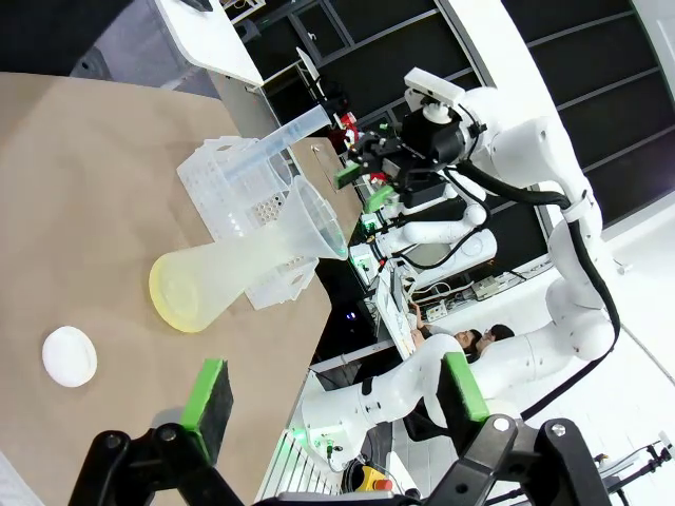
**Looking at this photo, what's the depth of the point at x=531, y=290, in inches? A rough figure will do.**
167in

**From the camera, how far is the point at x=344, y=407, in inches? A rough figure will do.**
32in

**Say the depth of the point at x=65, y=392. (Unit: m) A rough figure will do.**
0.25m

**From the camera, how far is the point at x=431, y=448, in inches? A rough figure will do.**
113in

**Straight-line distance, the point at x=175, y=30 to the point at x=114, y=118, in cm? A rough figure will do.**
50cm

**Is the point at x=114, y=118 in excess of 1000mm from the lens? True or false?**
false

